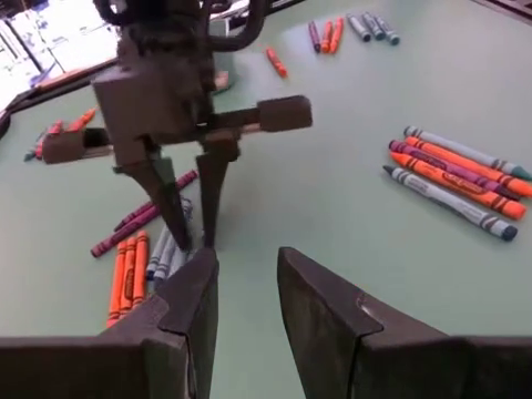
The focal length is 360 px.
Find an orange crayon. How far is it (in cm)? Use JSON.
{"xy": [494, 201], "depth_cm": 21.0}
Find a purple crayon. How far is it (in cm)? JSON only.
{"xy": [399, 147], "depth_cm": 27.0}
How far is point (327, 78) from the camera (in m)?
0.397
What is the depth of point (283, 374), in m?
0.195
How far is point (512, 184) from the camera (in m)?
0.212
